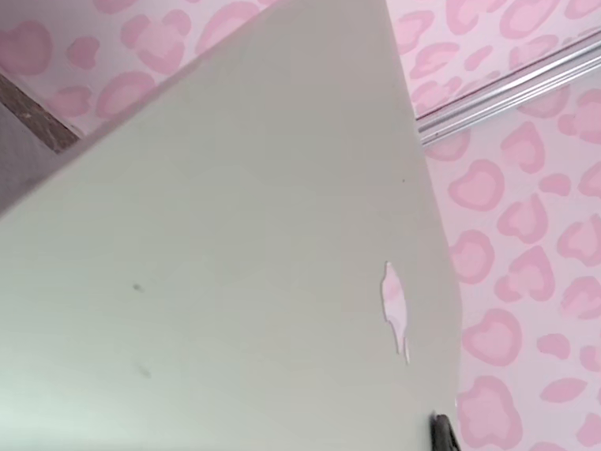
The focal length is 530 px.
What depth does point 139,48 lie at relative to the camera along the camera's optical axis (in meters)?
0.555

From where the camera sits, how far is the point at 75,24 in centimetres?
50.7

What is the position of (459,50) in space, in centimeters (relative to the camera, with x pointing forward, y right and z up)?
(74.5, 19.9, 20.4)

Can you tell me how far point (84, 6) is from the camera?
0.498 m

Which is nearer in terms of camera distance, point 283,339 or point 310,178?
point 283,339

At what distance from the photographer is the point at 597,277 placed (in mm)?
716

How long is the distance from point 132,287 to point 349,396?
8.8 cm

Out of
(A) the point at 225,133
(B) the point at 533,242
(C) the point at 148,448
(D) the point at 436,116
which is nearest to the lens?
(C) the point at 148,448

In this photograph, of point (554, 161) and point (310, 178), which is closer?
point (310, 178)

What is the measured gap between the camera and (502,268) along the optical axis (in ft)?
2.479

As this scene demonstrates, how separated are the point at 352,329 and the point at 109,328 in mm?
98

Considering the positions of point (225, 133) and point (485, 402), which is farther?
point (485, 402)

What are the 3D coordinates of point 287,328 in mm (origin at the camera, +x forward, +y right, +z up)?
(117, -3, -22)

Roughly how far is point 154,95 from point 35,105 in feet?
1.553

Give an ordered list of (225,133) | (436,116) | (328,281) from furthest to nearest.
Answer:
(436,116) > (328,281) > (225,133)

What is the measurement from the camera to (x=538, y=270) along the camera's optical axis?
74.1 cm

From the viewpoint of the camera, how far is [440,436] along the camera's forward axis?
22.8 cm

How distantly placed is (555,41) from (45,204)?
2.795ft

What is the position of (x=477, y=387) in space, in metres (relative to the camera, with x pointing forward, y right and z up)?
(0.709, 0.232, -0.205)

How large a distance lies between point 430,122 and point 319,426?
0.760 m

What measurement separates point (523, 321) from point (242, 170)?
0.693 meters

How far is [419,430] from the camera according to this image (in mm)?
210

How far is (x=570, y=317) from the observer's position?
70.8 centimetres
